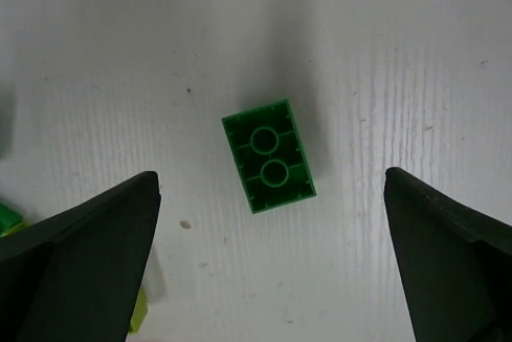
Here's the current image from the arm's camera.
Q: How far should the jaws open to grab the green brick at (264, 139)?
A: Looks like 31 mm.
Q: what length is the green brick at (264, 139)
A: I'd guess 46 mm.
